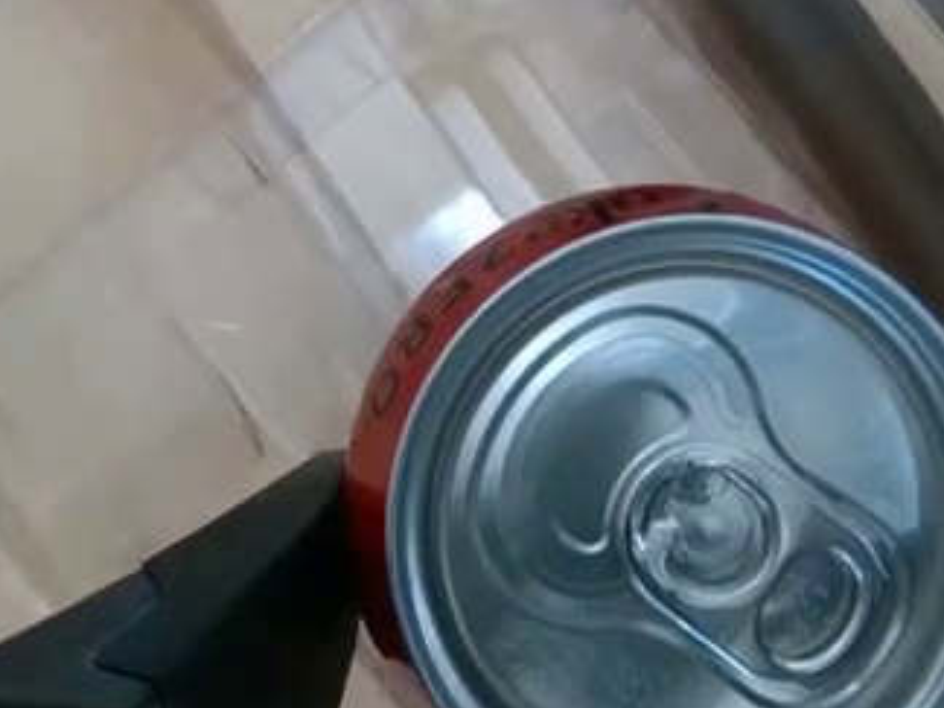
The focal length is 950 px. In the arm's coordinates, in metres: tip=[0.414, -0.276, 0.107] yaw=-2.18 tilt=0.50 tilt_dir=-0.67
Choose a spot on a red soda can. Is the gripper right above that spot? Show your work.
Red soda can: at (686, 546)
Spot straight below the gripper: (635, 496)
Error right in the image ≈ 0.001 m
Error up in the image ≈ -0.004 m
Image right, in the arm's axes = (cos(yaw), sin(yaw)) = (cos(-2.18), sin(-2.18)) = (-0.572, -0.820)
Image up, in the arm's axes = (-sin(yaw), cos(yaw)) = (0.820, -0.572)
Move = error right * image right + error up * image up = 0.001 * (-0.572, -0.820) + (-0.004) * (0.820, -0.572) = (-0.004, 0.001) m
New position = tip + move = (0.414, -0.276) + (-0.004, 0.001) = (0.410, -0.275) m
Distance to move = sqrt((-0.004)^2 + 0.001^2) = 0.004 m
Lined up (within 0.02 m)? 0.004 < 0.02, so yes
